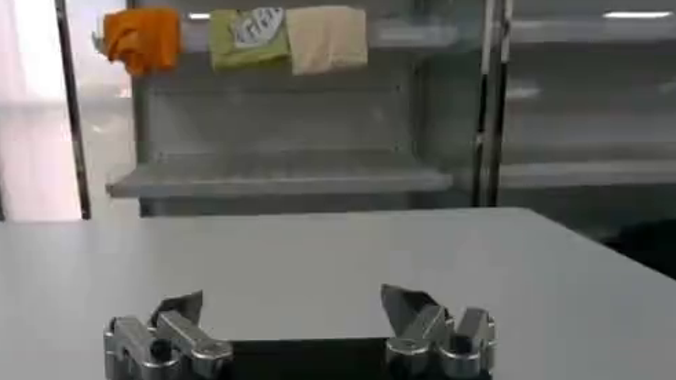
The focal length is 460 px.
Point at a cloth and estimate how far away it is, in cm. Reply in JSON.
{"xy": [329, 26], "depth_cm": 109.9}
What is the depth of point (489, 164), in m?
1.07
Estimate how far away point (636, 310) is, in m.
0.36
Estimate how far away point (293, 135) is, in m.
1.53
